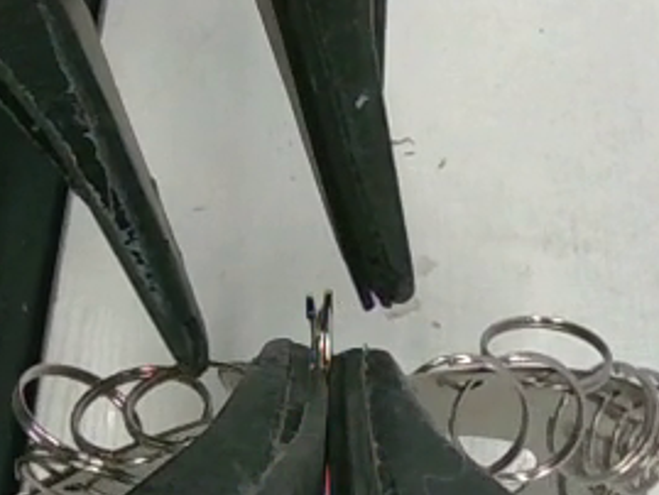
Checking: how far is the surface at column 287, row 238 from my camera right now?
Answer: Roughly 34.5 centimeters.
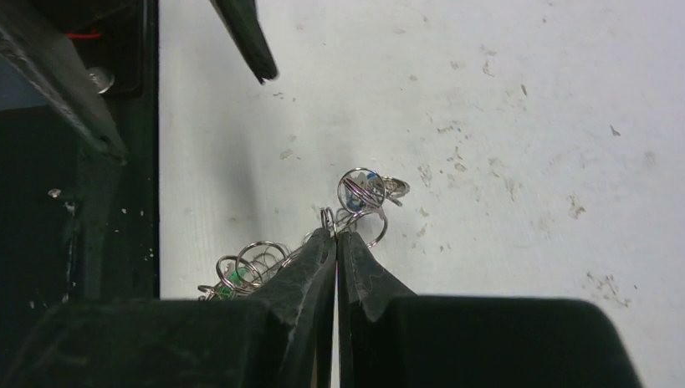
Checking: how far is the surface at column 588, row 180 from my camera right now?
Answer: Roughly 32.4 centimeters.
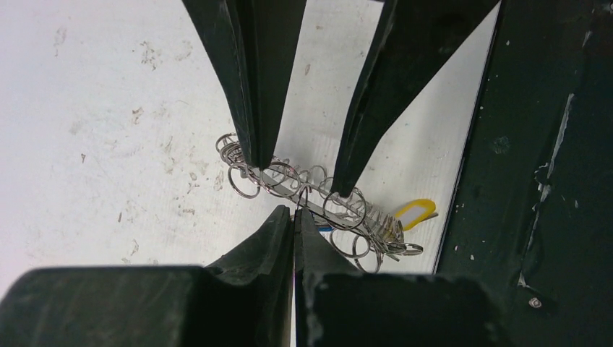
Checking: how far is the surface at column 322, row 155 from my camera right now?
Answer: Roughly 30.5 centimeters.
